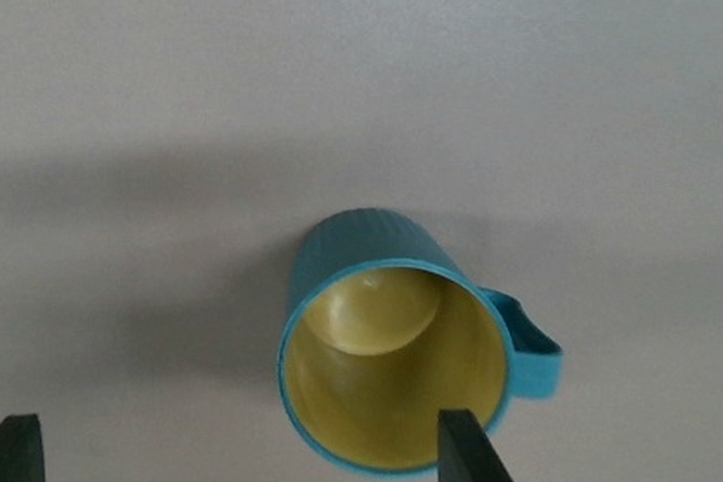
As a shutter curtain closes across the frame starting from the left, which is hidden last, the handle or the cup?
the handle
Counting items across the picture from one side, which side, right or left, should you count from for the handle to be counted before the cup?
right
